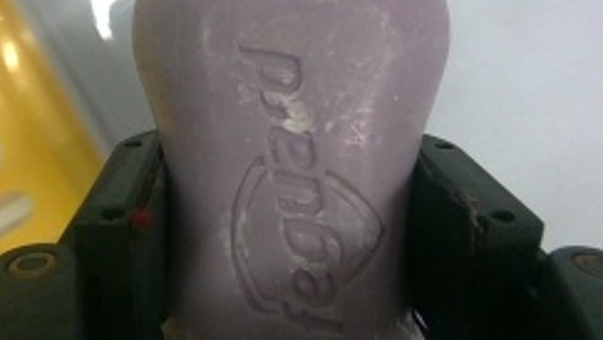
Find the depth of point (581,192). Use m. About 0.169 m
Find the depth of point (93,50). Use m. About 0.148 m
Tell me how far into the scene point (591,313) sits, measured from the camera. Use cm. About 6.4 cm
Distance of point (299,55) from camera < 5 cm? No
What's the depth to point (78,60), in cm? About 14.7 cm
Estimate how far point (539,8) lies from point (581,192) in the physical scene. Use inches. About 2.2 in
